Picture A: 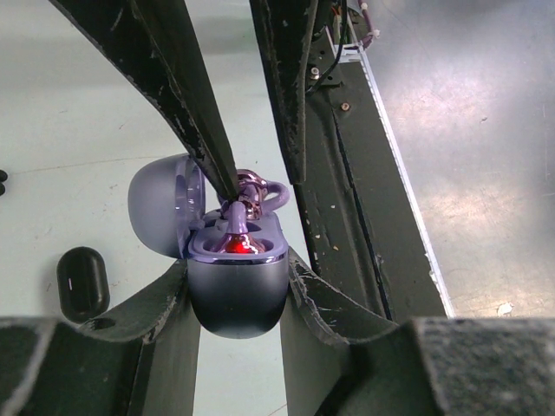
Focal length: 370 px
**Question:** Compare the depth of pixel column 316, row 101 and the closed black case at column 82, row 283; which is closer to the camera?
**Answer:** closed black case at column 82, row 283

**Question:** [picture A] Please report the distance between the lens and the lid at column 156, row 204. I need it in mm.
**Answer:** 91

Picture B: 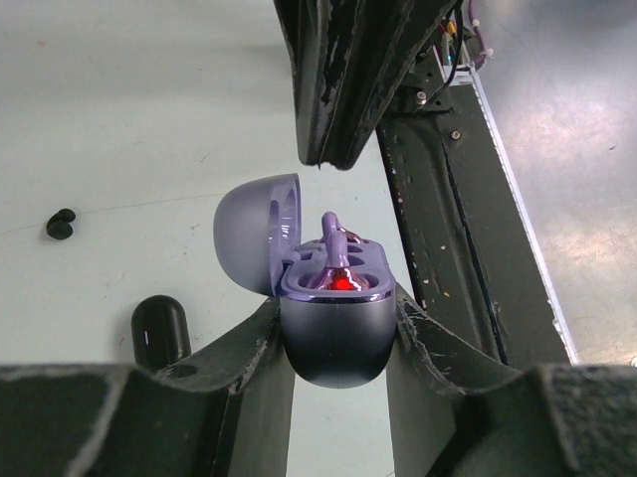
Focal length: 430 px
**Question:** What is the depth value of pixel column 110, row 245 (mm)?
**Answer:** 376

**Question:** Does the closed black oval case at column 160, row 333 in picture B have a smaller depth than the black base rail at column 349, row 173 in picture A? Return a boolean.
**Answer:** true

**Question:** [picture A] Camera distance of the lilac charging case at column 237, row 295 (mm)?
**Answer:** 91

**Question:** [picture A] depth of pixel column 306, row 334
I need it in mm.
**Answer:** 89

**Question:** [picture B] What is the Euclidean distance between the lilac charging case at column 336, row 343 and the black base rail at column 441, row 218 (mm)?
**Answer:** 334

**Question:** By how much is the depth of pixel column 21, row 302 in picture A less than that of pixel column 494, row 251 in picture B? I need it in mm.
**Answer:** 87

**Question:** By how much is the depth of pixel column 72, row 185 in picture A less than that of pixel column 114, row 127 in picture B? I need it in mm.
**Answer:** 71

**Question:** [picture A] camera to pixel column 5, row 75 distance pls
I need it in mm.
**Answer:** 381

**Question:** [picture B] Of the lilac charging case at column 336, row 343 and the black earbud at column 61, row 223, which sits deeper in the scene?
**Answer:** black earbud

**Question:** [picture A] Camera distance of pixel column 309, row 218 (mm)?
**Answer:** 390

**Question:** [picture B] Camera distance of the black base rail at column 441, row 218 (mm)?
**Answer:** 404

